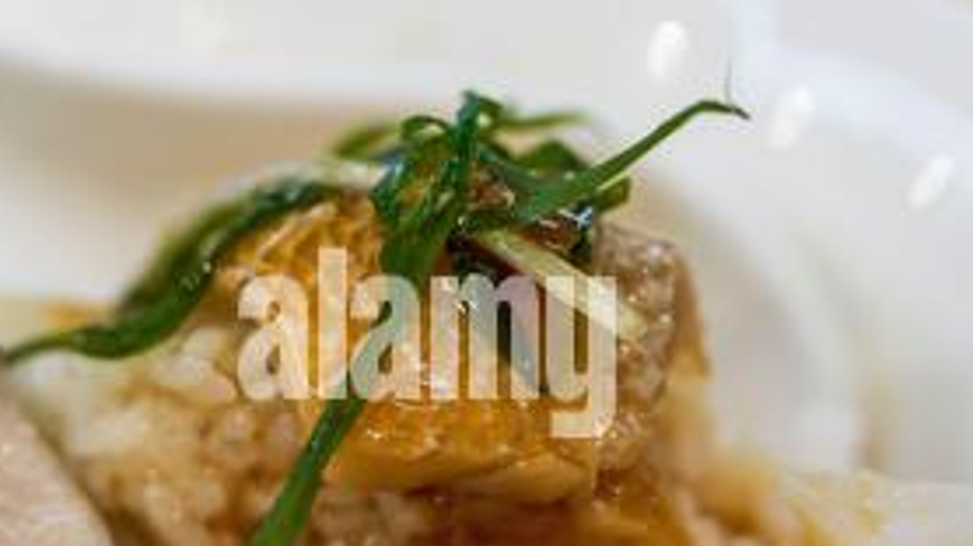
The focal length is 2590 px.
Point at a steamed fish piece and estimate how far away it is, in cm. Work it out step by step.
Position in the image: (460, 418)
Opposite edges: (222, 288), (659, 404)
Size in pixels = √((659 - 222)² + (404 - 288)²) = 452 px
True size ≈ 3.3 cm
Distance from the camera = focal length × true size / size in pixels = 2590 × 3.3 / 452 = 18.9 cm
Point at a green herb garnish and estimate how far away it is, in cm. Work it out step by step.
Position in the image: (421, 225)
Opposite edges: (15, 358), (736, 106)
Size in pixels = √((736 - 15)² + (358 - 106)²) = 764 px
True size ≈ 5.8 cm
Distance from the camera = focal length × true size / size in pixels = 2590 × 5.8 / 764 = 19.7 cm
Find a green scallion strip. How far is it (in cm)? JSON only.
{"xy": [383, 334], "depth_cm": 18.8}
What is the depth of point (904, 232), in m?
0.239
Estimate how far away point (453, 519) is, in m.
0.201
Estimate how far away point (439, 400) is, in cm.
18.7
